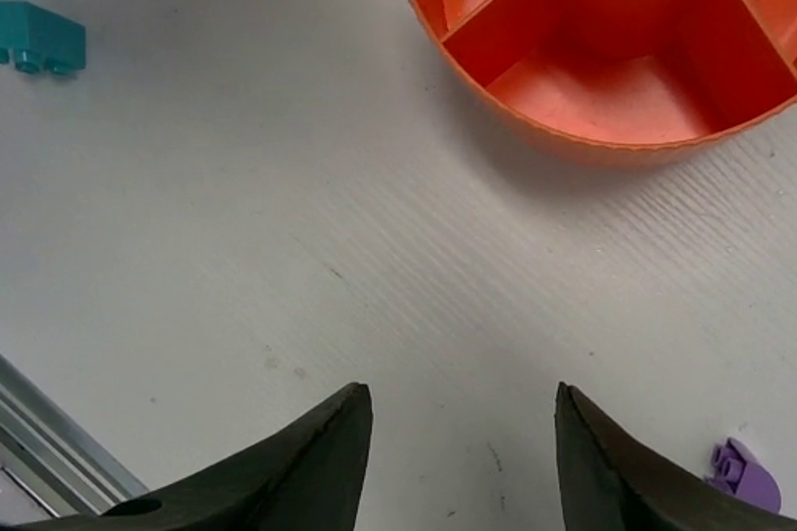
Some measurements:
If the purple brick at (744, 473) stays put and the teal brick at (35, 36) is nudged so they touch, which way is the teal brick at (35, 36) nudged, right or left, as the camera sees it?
right
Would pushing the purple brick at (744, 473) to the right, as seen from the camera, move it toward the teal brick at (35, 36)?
no
